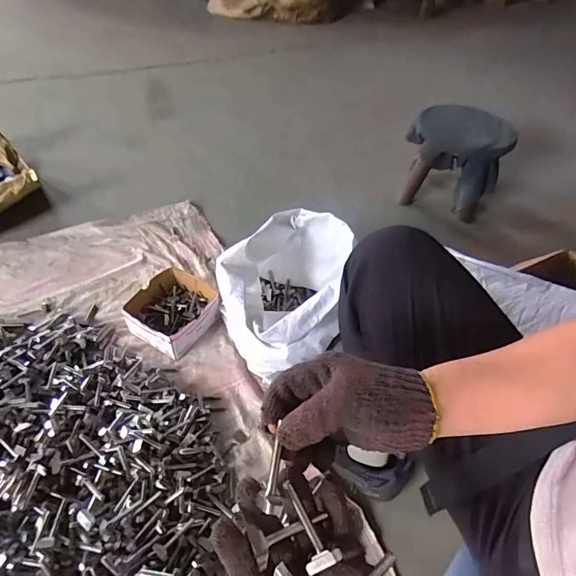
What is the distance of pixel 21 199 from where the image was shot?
1.03m

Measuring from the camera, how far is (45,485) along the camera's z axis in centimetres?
57.8

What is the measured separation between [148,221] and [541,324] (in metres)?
0.93

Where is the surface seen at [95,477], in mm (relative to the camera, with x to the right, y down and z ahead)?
(-294, 289, 603)

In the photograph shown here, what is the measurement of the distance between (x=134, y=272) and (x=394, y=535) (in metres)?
0.76

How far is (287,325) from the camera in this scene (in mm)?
604

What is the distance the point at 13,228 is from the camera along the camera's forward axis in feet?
3.44

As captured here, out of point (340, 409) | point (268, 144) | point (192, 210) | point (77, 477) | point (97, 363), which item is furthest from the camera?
point (268, 144)

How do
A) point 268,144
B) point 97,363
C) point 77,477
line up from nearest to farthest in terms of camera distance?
point 77,477
point 97,363
point 268,144

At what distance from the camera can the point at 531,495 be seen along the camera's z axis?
1.115ft

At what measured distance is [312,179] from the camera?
159.9 cm

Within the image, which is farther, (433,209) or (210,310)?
(433,209)

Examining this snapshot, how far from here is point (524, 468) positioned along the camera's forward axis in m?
0.37

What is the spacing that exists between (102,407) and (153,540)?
0.24 meters

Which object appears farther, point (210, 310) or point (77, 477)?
point (210, 310)

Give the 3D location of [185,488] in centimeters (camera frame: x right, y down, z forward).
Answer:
(-15.5, 30.4, 59.8)

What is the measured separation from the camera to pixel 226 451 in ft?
2.21

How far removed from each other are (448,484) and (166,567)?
39.5cm

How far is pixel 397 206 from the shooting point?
121.9 cm

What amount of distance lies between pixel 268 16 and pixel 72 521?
2.71 metres

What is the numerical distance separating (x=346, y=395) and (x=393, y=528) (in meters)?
0.48

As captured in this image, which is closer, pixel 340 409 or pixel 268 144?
pixel 340 409

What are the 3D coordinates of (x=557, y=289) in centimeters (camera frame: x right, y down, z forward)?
(49.9, 0.3, 73.1)
